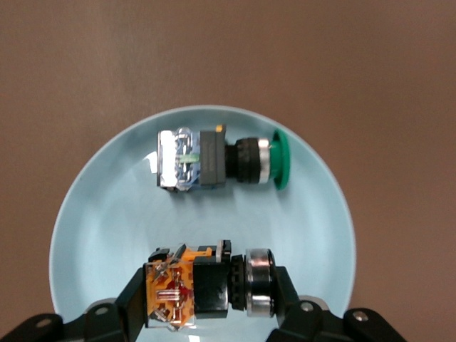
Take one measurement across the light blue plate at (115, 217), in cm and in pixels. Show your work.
True span ≈ 17.7 cm
Edge pixels: (59, 215), (348, 209)
Span in the image = √((348 - 59)² + (215 - 209)²) = 289 px
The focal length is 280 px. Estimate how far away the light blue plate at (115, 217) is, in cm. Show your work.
Depth = focal length · true span / span in the image = 280 · 17.7 / 289 = 17.1 cm
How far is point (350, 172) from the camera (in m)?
0.202
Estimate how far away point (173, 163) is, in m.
0.162
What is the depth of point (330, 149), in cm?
20.2
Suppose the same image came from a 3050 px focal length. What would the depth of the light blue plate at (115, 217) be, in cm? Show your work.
Depth = focal length · true span / span in the image = 3050 · 17.7 / 289 = 186.8 cm
